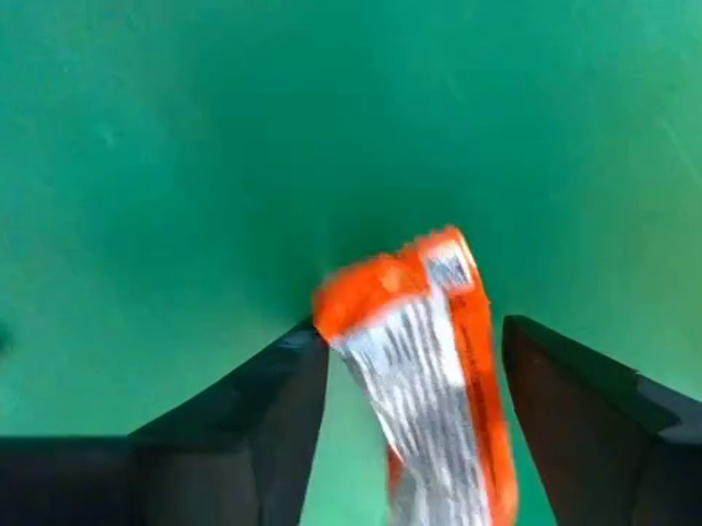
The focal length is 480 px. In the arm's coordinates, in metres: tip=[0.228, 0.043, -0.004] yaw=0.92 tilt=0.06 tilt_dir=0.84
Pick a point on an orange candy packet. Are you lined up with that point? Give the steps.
Orange candy packet: pixel (420, 364)
Going straight down, the gripper lands at: (427, 341)
Gap right in the image ≈ -0.004 m
Gap up in the image ≈ 0.005 m (as if seen from straight overhead; perspective puts the point's pixel below the landing spot)
Image right, in the arm's axes = (cos(yaw), sin(yaw)) = (cos(0.92), sin(0.92)) = (0.606, 0.796)
Image up, in the arm's axes = (-sin(yaw), cos(yaw)) = (-0.796, 0.606)
Move = gap right · image right + gap up · image up = -0.004 · (0.606, 0.796) + 0.005 · (-0.796, 0.606) = (-0.006, 0.000) m
New position = tip + move = (0.228, 0.043) + (-0.006, 0.000) = (0.222, 0.043) m
Length of the move = √((-0.006)² + 0.000²) = 0.006 m
Lined up (within 0.02 m)? 0.006 < 0.02, so yes
